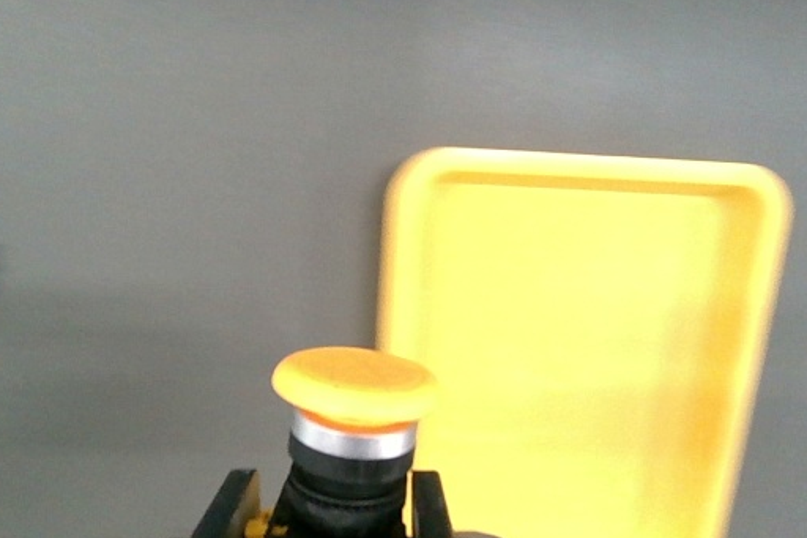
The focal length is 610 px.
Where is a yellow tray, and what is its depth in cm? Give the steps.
Pixel: (582, 298)
Endpoints: (379, 319), (754, 391)
Apparent size = sqrt((754 - 379)**2 + (391 - 319)**2) = 382 px
Physical size ~ 27.5 cm
Distance from the camera = focal length * physical size / apparent size = 610 * 27.5 / 382 = 43.9 cm
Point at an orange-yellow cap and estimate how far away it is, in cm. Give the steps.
Pixel: (353, 388)
Endpoints: (276, 389), (435, 389)
Apparent size = 435 - 276 = 159 px
Physical size ~ 3.5 cm
Distance from the camera = focal length * physical size / apparent size = 610 * 3.5 / 159 = 13.4 cm
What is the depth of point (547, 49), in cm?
39.6
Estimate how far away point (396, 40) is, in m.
0.389
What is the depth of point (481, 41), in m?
0.392
